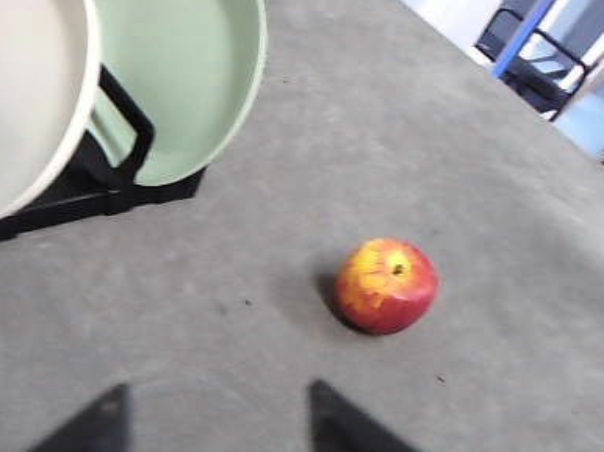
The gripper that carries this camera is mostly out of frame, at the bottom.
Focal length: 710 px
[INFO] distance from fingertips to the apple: 17.0in
